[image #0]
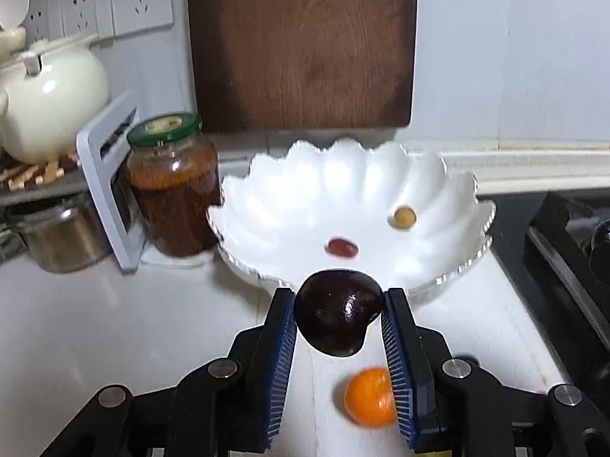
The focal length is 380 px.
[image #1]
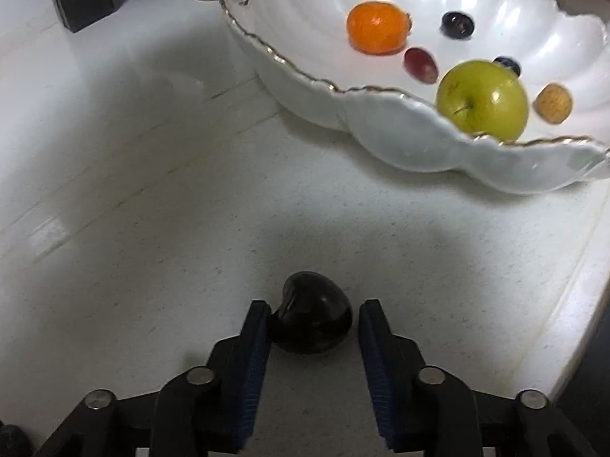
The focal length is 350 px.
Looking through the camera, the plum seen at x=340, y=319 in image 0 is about eleven centimetres away.
